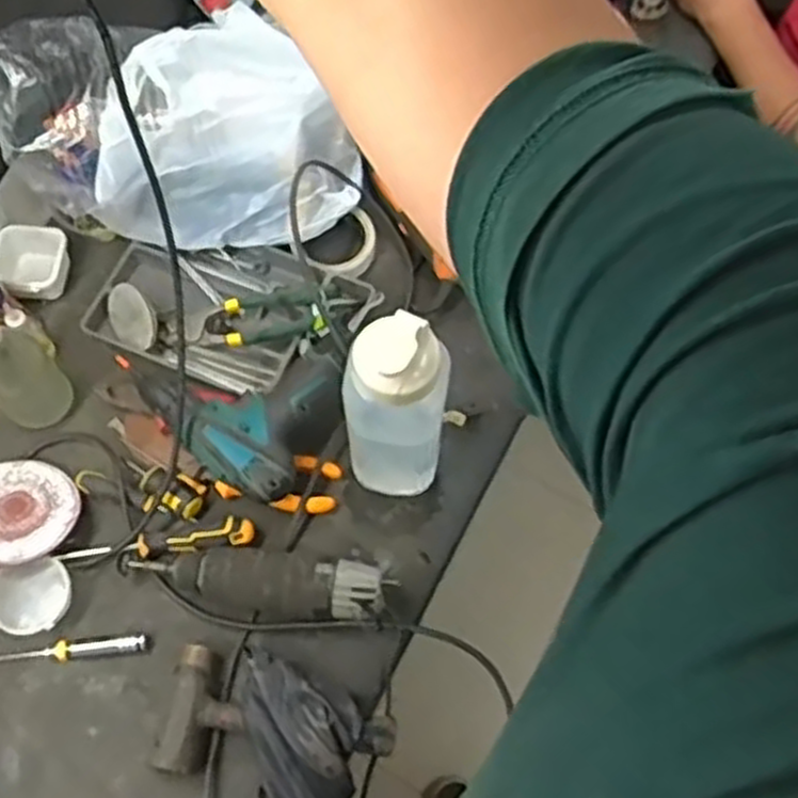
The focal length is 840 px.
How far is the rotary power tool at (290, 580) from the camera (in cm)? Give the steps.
Edge pixels: (166, 576), (384, 598)
Physical size across the line of sight ≈ 20.4 cm
Size in the image = √((384 − 166)² + (598 − 576)²) = 219 px
Distance = focal length × physical size / size in the image = 840 × 20.4 / 219 = 78.2 cm
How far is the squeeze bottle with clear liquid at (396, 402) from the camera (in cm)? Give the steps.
Edge pixels: (406, 311), (380, 494)
Physical size across the line of sight ≈ 16.3 cm
Size in the image = √((406 − 380)² + (494 − 311)²) = 185 px
Distance = focal length × physical size / size in the image = 840 × 16.3 / 185 = 74.0 cm
